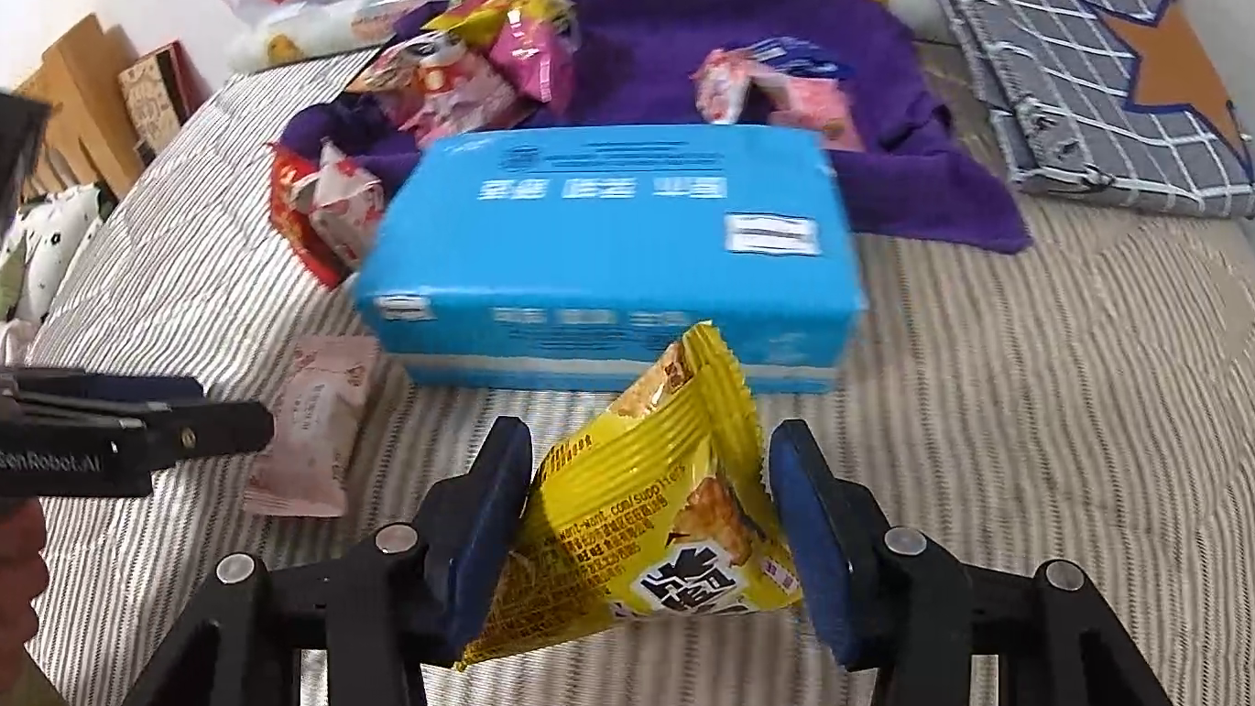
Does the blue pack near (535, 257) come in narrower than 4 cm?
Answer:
No.
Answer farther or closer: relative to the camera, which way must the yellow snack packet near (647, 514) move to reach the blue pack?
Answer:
Farther.
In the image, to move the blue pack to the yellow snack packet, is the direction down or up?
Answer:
Down.
